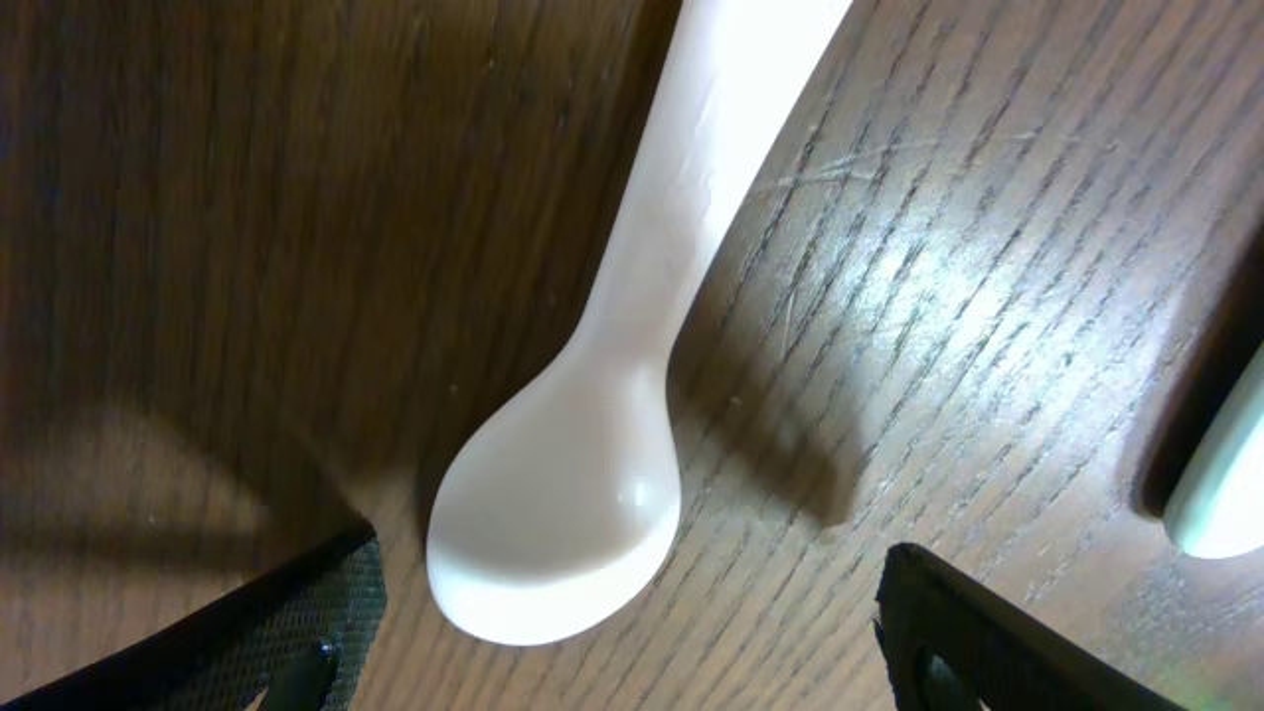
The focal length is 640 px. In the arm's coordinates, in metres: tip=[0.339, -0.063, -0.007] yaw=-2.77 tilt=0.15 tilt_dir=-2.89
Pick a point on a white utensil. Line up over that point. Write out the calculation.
White utensil: pixel (1213, 516)
Where the gripper would land: (624, 586)
Error right in the image ≈ 0.097 m
Error up in the image ≈ 0.004 m
Image right, in the arm's axes = (cos(yaw), sin(yaw)) = (cos(-2.77), sin(-2.77)) = (-0.932, -0.363)
Image up, in the arm's axes = (-sin(yaw), cos(yaw)) = (0.363, -0.932)
Move = error right × image right + error up × image up = 0.097 × (-0.932, -0.363) + 0.004 × (0.363, -0.932) = (-0.089, -0.039) m
Target = tip + move = (0.339, -0.063) + (-0.089, -0.039) = (0.250, -0.102) m
Length of the move = √((-0.089)² + (-0.039)²) = 0.097 m
Lined up before the move (within 0.02 m)? 0.097 ≥ 0.02, so no
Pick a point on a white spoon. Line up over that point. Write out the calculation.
White spoon: pixel (555, 516)
Where the gripper would land: (624, 586)
Error right in the image ≈ -0.009 m
Error up in the image ≈ 0.014 m
Image right, in the arm's axes = (cos(yaw), sin(yaw)) = (cos(-2.77), sin(-2.77)) = (-0.932, -0.363)
Image up, in the arm's axes = (-sin(yaw), cos(yaw)) = (0.363, -0.932)
Move = error right × image right + error up × image up = -0.009 × (-0.932, -0.363) + 0.014 × (0.363, -0.932) = (0.013, -0.010) m
Target = tip + move = (0.339, -0.063) + (0.013, -0.010) = (0.352, -0.073) m
Length of the move = √(0.013² + (-0.010)²) = 0.016 m
Lined up before the move (within 0.02 m)? 0.016 < 0.02, so yes
